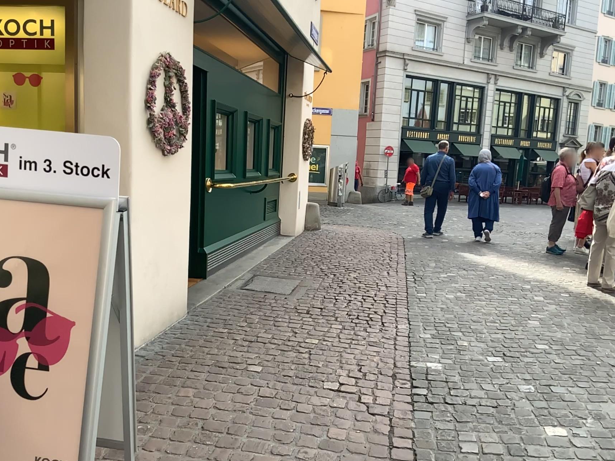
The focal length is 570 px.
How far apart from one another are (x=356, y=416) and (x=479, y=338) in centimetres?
172

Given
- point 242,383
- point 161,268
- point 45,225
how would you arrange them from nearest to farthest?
point 45,225 → point 242,383 → point 161,268

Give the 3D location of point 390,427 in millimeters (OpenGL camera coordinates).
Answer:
(424, -1000, -2911)

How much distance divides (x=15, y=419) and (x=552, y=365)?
3.26m

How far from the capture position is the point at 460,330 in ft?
15.0

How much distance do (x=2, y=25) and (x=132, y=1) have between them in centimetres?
83

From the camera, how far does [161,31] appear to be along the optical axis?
370cm

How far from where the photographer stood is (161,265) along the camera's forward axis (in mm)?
3918

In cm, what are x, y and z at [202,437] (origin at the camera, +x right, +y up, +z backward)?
(-49, -96, -263)

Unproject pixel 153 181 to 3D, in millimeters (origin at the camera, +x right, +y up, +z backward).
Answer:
(-999, 315, -3727)

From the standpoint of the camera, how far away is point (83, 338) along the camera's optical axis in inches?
65.6

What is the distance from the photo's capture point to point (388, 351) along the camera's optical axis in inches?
158

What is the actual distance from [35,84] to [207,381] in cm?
222

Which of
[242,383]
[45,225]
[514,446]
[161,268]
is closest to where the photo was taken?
[45,225]

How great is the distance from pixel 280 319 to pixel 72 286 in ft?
10.0

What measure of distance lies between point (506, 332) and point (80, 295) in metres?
3.65

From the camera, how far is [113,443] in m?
1.96

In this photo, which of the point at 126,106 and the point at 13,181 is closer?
the point at 13,181

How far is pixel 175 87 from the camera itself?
12.8 ft

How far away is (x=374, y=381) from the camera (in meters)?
3.48

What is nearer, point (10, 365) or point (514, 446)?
point (10, 365)

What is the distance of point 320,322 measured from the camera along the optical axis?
4.63 meters
